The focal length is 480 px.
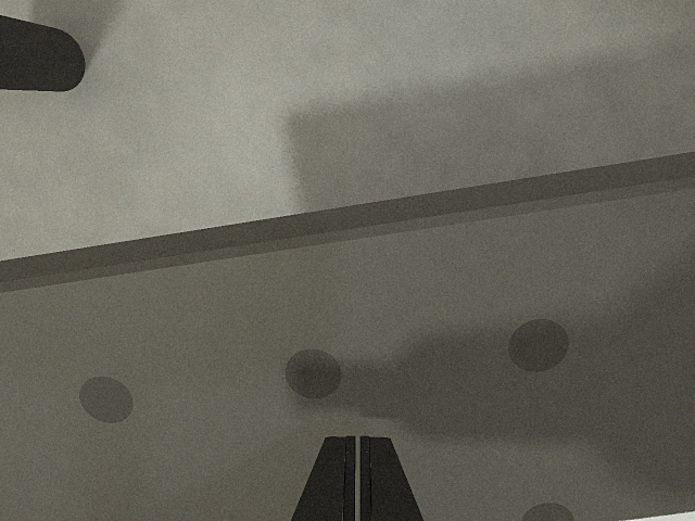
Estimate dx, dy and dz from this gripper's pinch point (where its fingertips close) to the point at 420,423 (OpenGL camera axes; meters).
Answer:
(0.016, 0.001, -0.013)

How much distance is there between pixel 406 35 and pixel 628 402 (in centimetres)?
68.0

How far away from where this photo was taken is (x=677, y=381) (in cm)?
11.2

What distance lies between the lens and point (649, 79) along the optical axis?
695 mm

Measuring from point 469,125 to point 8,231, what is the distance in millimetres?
787

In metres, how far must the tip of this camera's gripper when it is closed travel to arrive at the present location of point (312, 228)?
0.05

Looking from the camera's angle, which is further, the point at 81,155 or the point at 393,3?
the point at 81,155

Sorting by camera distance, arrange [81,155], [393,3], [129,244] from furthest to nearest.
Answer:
[81,155] > [393,3] > [129,244]

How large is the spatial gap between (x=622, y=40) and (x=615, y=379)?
742 millimetres

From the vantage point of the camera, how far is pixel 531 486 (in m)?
0.12

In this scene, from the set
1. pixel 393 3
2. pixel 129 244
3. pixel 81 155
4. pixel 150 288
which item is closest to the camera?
pixel 150 288

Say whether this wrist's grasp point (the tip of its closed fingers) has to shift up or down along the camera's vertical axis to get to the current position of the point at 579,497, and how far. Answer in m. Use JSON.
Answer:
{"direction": "down", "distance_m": 0.020}

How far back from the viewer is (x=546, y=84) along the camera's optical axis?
27.67 inches

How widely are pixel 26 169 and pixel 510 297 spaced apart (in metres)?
0.89

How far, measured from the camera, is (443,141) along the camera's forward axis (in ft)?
2.41

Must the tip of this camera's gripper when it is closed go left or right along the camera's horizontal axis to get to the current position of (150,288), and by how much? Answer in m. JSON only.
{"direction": "left", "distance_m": 0.048}

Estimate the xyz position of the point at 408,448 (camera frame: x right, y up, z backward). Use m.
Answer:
(0.016, -0.048, -0.121)

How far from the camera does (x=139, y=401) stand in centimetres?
12.0

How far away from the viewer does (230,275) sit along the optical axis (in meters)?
0.11

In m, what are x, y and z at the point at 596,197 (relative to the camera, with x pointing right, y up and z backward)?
(0.052, 0.013, -0.100)

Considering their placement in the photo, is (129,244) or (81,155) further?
(81,155)

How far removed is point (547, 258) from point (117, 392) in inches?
4.24

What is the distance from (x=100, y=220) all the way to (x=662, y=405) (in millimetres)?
848

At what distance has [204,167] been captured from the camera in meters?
0.76

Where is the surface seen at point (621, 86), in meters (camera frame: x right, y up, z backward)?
(0.403, 0.256, -0.699)

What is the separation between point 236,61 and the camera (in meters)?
0.71
